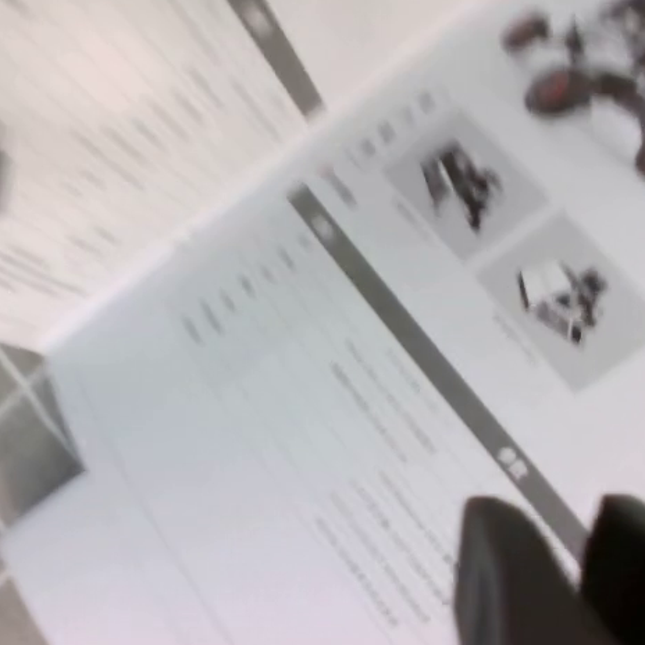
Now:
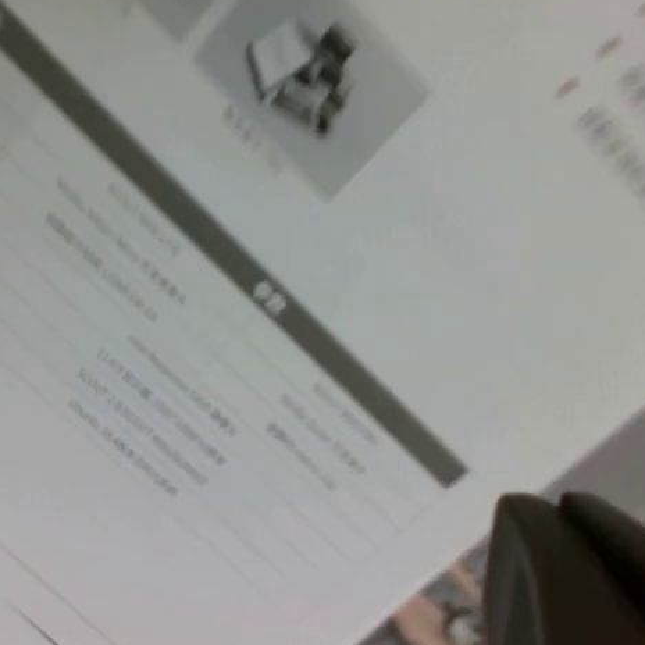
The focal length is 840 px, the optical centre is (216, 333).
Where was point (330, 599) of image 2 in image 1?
out of view
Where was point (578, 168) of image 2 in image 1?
out of view
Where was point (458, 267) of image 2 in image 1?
out of view
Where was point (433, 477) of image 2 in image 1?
out of view
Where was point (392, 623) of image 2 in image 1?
out of view
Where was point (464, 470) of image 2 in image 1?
out of view
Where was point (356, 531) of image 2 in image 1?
out of view
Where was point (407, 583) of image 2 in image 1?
out of view
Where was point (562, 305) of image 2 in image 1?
out of view
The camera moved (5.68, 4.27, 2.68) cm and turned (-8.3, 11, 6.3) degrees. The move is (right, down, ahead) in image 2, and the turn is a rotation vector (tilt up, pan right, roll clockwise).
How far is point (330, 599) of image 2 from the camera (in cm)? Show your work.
Match in image 1: out of view, so can't triangulate
Depth by eye ≈ 24.1 cm
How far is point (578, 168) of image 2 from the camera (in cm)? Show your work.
Match in image 1: out of view, so can't triangulate
Depth by eye ≈ 21.0 cm
